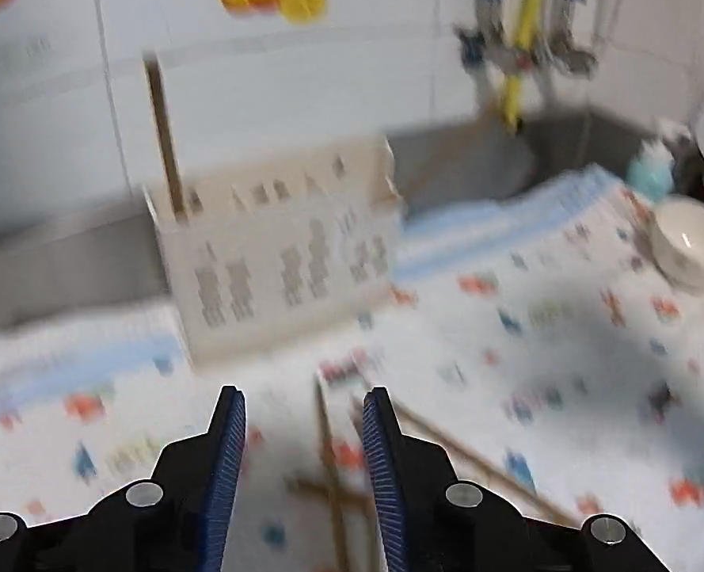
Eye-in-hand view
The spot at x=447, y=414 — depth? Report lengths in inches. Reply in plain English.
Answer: The camera is separated from the spot at x=447, y=414 by 13.9 inches.
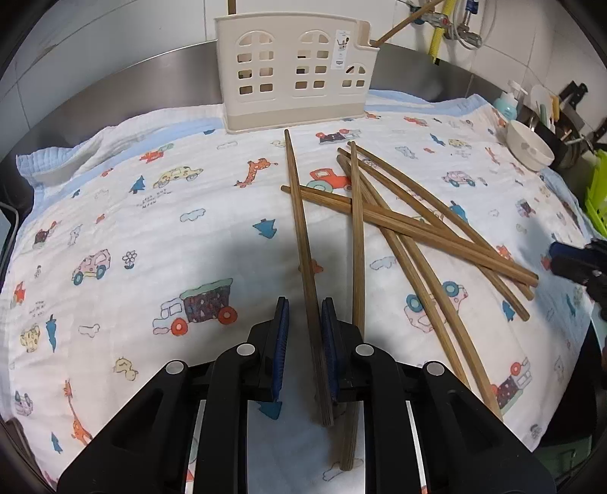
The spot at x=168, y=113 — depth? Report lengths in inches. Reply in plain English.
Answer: The camera is separated from the spot at x=168, y=113 by 9.3 inches.
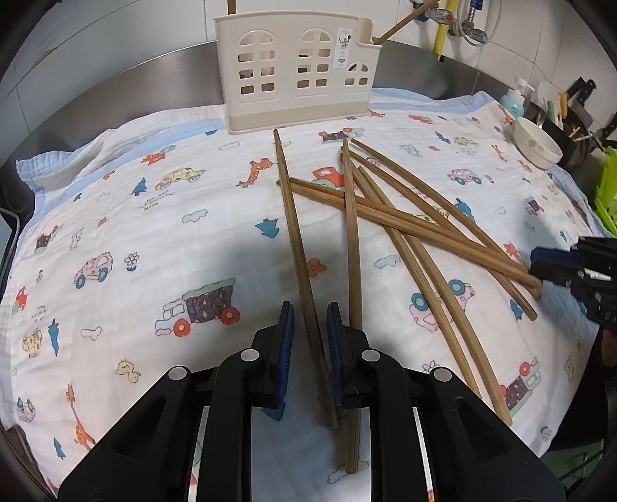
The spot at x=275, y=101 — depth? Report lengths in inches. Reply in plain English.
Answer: The camera is separated from the spot at x=275, y=101 by 8.8 inches.
